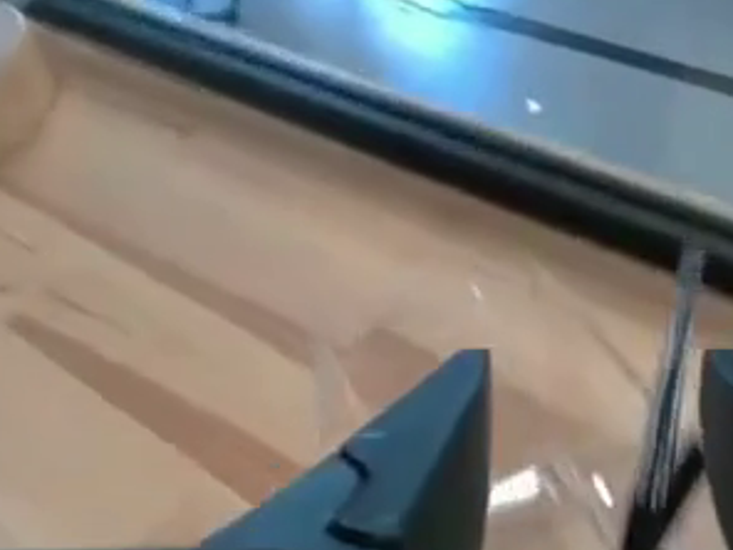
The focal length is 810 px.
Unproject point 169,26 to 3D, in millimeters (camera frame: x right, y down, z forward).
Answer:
(-99, -129, 437)

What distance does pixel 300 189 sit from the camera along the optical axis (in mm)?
346

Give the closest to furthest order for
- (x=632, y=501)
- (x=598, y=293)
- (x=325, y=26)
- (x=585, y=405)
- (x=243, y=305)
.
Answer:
(x=632, y=501) → (x=585, y=405) → (x=598, y=293) → (x=243, y=305) → (x=325, y=26)

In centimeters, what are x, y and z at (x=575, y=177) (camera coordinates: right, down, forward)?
(8.1, -3.8, 30.2)

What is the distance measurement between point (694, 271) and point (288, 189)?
0.170m

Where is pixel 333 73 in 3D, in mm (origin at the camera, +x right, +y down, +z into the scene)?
(-14, -93, 376)

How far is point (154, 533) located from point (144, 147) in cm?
19.5

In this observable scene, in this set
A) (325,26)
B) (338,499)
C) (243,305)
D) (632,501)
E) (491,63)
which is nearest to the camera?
(338,499)

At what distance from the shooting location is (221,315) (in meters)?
0.304

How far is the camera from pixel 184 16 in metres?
0.442

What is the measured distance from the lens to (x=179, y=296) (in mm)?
316

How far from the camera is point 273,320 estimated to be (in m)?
0.297

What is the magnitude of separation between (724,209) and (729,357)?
0.199m

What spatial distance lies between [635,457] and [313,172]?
187mm

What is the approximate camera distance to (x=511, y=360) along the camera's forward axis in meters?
0.263

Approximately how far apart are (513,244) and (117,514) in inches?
6.16

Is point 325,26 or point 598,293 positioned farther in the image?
point 325,26

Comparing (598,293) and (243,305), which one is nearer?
(598,293)

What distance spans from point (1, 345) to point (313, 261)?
11.1 centimetres

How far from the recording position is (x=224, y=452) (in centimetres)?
26.3

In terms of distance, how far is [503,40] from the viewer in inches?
78.69

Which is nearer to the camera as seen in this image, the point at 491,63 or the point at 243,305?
the point at 243,305

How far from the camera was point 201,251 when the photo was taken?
0.330 metres
